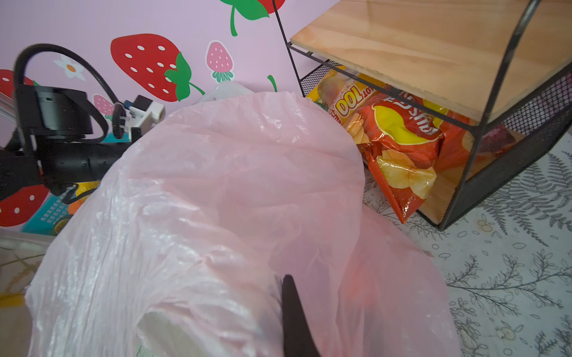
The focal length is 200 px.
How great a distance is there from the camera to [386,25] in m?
0.226

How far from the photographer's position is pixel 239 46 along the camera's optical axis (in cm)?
46.5

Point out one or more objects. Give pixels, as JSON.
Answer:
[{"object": "rack", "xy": [526, 148]}, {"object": "pink bag", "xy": [216, 200]}]

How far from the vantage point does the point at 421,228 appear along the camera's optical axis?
0.253 metres

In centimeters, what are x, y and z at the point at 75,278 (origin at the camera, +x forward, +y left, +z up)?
(12.9, 13.4, -6.4)

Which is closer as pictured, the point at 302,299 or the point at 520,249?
the point at 302,299

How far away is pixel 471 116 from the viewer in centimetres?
13.4

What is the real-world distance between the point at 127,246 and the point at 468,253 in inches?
12.49

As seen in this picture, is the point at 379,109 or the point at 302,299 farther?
the point at 379,109

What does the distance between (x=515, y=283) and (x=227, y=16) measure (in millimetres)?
581

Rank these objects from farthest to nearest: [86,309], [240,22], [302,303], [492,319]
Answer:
[240,22] → [492,319] → [86,309] → [302,303]

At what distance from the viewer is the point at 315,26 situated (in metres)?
0.304

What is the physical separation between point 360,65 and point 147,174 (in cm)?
21.4

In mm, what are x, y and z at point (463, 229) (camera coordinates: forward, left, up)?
(234, -212, -61)

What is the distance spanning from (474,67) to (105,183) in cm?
27.9

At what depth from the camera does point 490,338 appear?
184mm

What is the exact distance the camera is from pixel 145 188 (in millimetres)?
122

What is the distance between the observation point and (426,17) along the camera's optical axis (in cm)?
20.4
